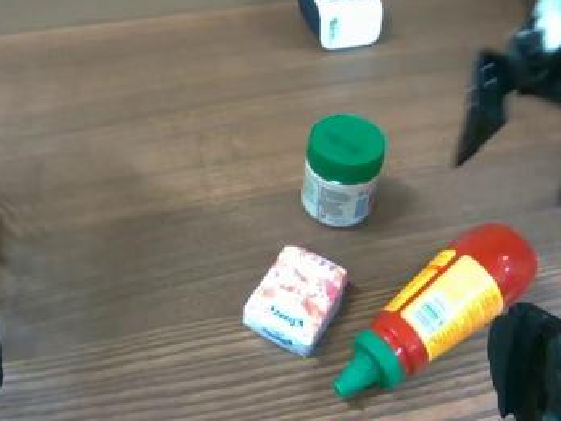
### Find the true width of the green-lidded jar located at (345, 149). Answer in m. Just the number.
0.061

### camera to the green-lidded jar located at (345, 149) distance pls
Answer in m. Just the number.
0.439

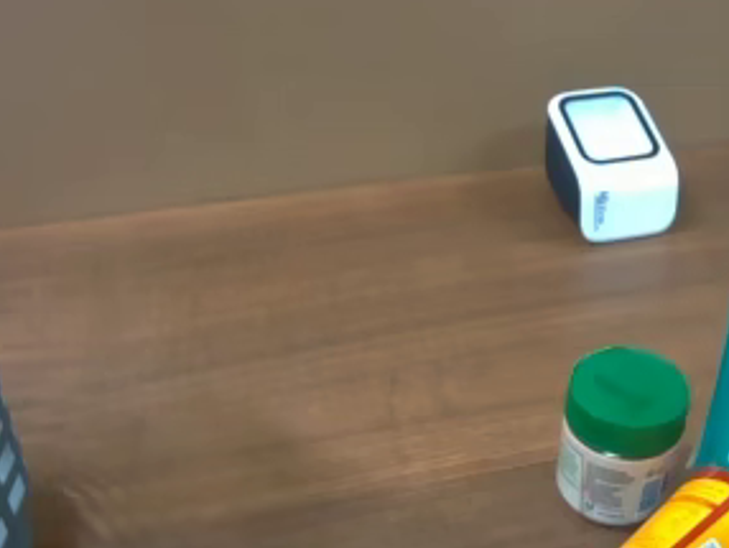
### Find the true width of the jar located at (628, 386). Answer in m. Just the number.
0.061

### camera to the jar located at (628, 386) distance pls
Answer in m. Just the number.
0.448

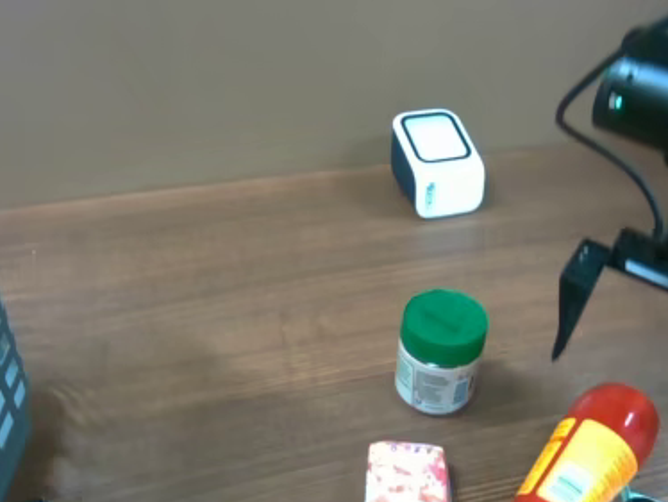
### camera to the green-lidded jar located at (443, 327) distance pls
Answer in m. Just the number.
0.439

